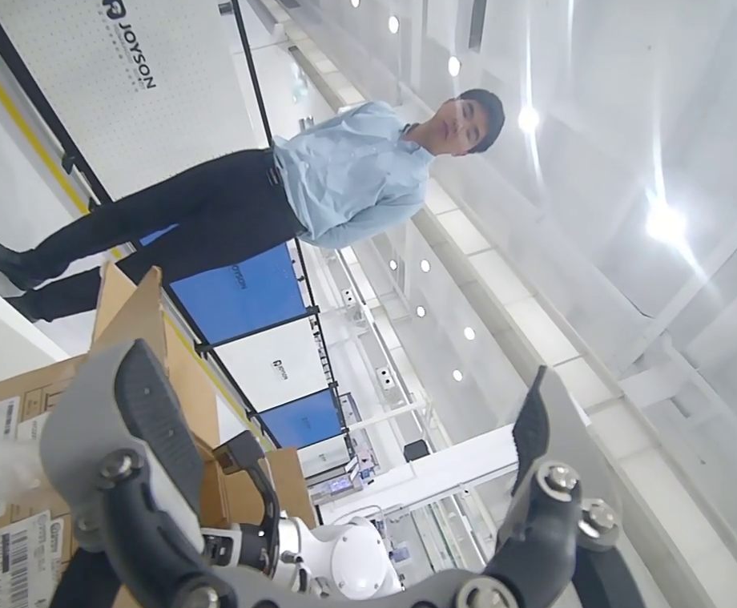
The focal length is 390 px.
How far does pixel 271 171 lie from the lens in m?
1.326

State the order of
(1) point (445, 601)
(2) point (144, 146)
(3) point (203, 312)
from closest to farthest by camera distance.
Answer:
(1) point (445, 601), (2) point (144, 146), (3) point (203, 312)

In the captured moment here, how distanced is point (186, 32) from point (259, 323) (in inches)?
81.00

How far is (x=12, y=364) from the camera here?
16.20 inches

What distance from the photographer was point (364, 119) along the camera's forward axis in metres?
1.390

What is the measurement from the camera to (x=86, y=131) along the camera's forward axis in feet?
6.447

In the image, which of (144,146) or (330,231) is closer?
(330,231)

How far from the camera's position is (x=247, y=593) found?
0.055 metres

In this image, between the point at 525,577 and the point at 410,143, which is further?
the point at 410,143

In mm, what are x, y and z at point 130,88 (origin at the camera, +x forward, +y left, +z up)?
(1918, 1189, 1082)

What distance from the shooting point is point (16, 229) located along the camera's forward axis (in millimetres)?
1435

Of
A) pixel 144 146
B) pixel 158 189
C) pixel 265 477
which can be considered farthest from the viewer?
pixel 144 146

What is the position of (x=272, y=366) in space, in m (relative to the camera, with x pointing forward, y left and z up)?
(3.744, 0.949, -0.622)

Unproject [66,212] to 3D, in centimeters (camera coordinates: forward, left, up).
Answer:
(187.5, 153.6, 47.4)

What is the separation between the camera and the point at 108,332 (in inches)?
12.09

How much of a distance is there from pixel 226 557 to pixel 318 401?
425.9cm

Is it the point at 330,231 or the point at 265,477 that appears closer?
the point at 265,477

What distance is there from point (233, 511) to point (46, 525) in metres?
0.317

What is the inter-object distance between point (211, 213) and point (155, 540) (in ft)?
4.635

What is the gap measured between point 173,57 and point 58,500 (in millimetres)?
2259

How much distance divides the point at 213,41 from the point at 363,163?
48.60 inches

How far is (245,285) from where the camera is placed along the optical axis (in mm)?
2987

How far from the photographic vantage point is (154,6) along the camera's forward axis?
68.13 inches
